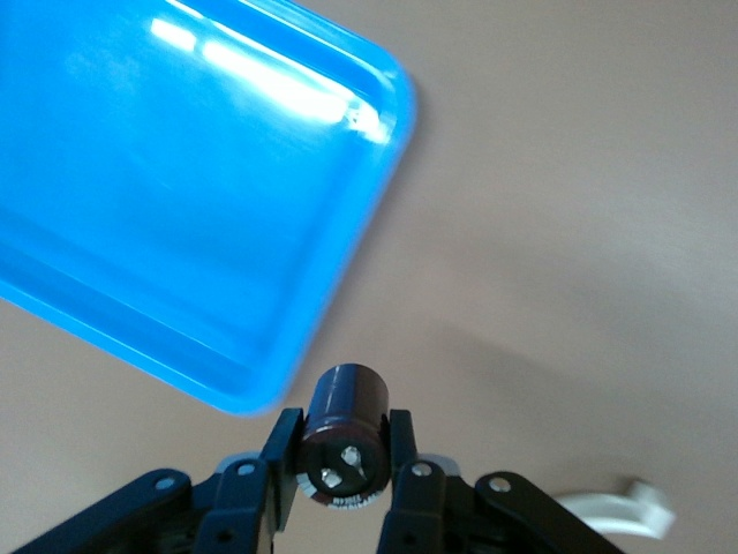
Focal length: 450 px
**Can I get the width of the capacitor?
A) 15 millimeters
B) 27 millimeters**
B) 27 millimeters

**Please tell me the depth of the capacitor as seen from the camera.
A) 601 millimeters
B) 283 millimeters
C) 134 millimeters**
C) 134 millimeters

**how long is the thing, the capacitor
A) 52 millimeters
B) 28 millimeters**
A) 52 millimeters

